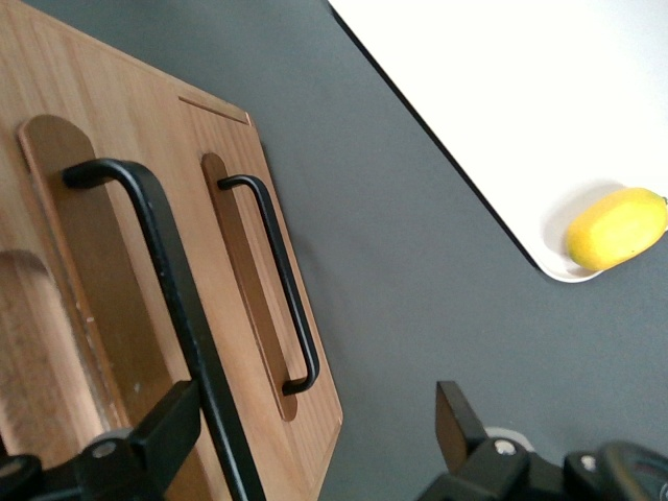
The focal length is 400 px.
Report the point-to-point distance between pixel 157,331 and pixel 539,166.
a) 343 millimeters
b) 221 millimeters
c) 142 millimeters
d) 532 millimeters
a
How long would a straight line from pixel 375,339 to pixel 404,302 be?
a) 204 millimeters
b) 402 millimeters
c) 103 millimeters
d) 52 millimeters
d
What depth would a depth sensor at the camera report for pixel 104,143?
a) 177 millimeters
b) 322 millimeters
a
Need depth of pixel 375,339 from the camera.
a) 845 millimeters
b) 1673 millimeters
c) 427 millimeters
c
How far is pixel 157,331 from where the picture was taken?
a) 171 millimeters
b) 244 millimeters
a
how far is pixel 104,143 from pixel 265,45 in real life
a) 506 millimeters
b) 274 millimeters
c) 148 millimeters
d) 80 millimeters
b
